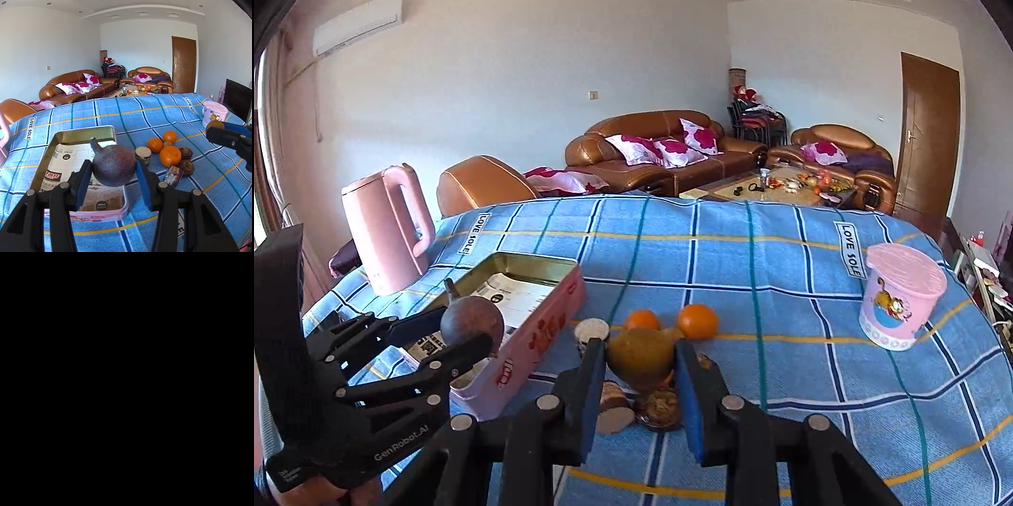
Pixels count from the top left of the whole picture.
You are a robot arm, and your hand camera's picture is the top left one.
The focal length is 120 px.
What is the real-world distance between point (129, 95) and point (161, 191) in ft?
5.950

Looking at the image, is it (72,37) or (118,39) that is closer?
(72,37)

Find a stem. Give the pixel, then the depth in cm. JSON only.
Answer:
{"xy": [96, 147], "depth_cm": 11.6}

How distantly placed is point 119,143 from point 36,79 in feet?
8.342

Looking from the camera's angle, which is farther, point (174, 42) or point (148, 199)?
point (174, 42)

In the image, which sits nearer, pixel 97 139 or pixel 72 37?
pixel 97 139

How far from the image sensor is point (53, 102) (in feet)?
4.299

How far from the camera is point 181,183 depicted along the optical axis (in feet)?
0.617

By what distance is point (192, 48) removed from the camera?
296.3 centimetres

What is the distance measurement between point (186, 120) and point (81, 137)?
36.0cm

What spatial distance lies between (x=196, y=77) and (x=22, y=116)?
4.627 m

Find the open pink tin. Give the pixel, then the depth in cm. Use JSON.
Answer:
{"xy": [86, 134], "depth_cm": 28.0}

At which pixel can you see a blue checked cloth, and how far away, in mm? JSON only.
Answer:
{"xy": [136, 116], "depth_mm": 389}

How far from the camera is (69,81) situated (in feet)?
7.702

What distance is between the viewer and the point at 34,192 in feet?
0.174

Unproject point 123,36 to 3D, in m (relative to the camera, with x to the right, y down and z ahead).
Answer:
(0.018, -3.206, 3.360)

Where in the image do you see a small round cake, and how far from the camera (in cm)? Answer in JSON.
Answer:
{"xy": [143, 154], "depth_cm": 22.3}

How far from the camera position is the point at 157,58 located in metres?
3.486

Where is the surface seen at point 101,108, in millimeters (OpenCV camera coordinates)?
(-82, -59, 384)

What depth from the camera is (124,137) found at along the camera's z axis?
31.8cm

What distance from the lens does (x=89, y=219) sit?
4.70 inches
